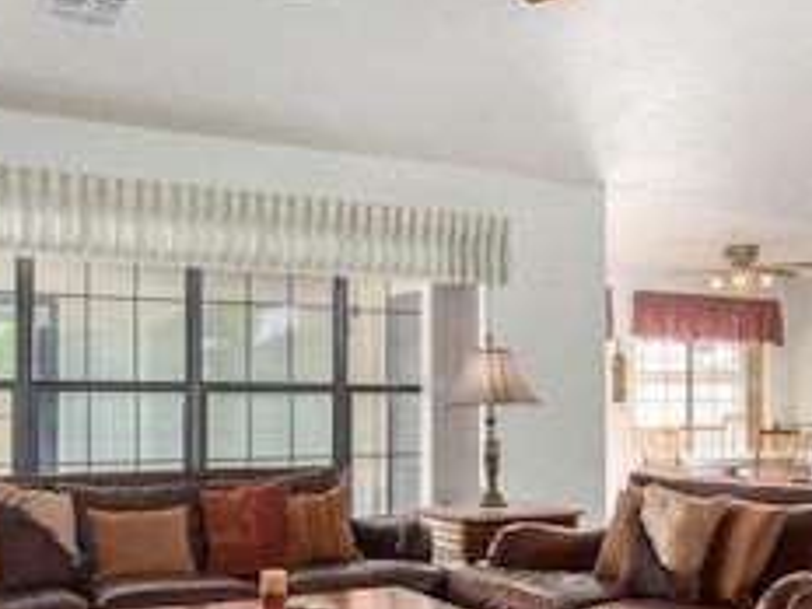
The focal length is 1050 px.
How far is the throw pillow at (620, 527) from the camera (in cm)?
412.5
